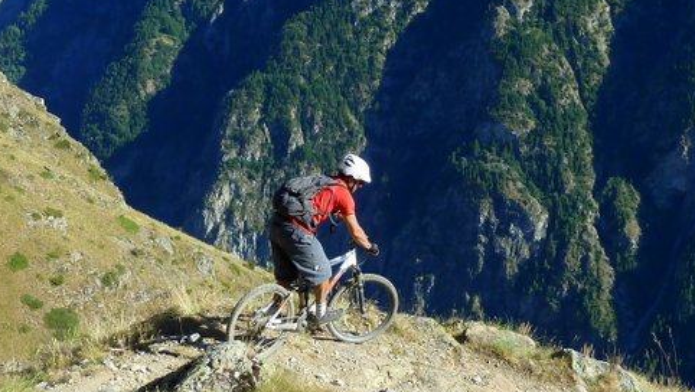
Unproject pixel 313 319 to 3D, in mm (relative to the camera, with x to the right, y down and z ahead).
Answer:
(-576, 2260, 14344)

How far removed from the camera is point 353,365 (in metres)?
13.5

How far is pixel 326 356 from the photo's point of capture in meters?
13.6

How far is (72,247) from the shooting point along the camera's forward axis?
77.2m

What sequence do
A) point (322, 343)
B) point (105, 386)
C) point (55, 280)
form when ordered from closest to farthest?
1. point (105, 386)
2. point (322, 343)
3. point (55, 280)

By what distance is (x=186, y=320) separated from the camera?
15121 millimetres

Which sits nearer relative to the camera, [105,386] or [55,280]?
[105,386]

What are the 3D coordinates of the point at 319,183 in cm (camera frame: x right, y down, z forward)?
(-46, -22, 1368)

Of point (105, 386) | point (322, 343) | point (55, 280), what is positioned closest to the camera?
point (105, 386)

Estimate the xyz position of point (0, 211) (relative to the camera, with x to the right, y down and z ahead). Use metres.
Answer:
(-30.93, 1.27, 74.56)

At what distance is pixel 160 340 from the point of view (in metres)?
14.2

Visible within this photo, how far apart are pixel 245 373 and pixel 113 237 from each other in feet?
251

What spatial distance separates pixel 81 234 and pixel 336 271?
6952cm

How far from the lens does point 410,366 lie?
46.4 ft

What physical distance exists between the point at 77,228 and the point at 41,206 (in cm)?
398

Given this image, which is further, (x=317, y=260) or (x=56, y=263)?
(x=56, y=263)

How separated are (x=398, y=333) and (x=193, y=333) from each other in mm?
3994

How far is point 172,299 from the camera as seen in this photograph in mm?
16285

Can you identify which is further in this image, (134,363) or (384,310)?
(384,310)

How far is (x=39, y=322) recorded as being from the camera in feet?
225

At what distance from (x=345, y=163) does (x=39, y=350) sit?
619 centimetres

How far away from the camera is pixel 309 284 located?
1404cm

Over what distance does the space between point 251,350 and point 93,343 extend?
426 cm
